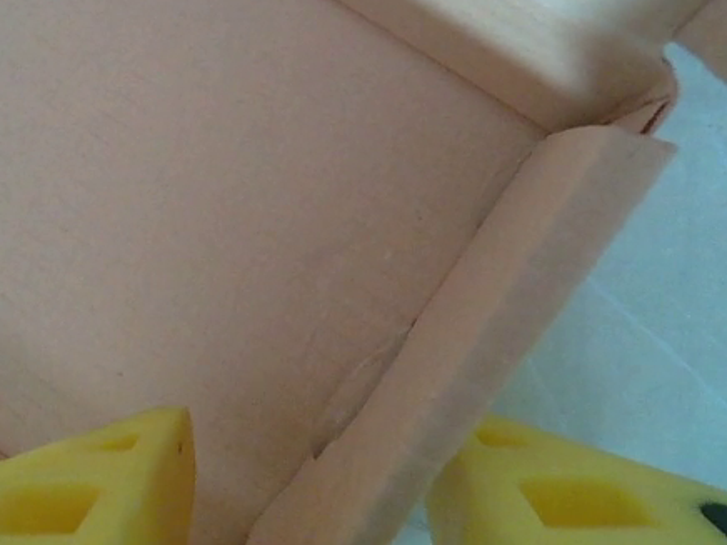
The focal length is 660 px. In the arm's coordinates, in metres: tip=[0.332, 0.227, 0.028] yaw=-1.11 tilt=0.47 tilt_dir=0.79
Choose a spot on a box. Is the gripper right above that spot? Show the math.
Box: at (260, 140)
Going straight down, the gripper lands at: (316, 415)
Error right in the image ≈ -0.009 m
Error up in the image ≈ 0.043 m
Image right, in the arm's axes = (cos(yaw), sin(yaw)) = (cos(-1.11), sin(-1.11)) = (0.445, -0.896)
Image up, in the arm's axes = (-sin(yaw), cos(yaw)) = (0.896, 0.445)
Move = error right × image right + error up × image up = -0.009 × (0.445, -0.896) + 0.043 × (0.896, 0.445) = (0.035, 0.027) m
New position = tip + move = (0.332, 0.227) + (0.035, 0.027) = (0.367, 0.254) m
Distance to move = √(0.035² + 0.027²) = 0.044 m
Lined up (within 0.02 m)? 0.044 ≥ 0.02, so no
